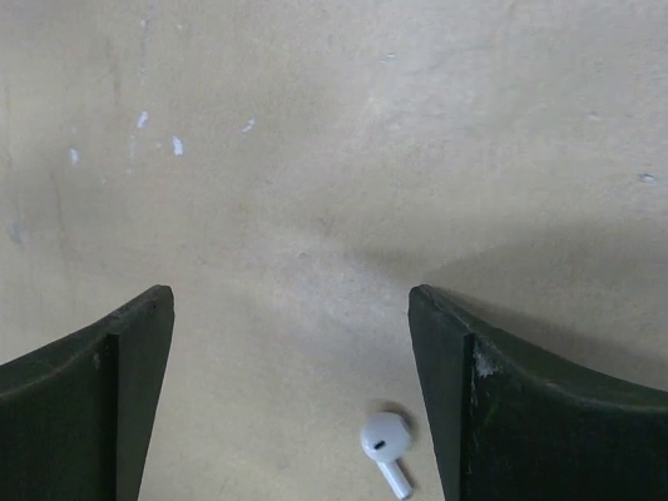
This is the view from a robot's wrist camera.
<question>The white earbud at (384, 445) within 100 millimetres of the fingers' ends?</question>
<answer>Yes</answer>
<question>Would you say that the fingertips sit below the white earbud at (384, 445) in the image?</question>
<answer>No</answer>
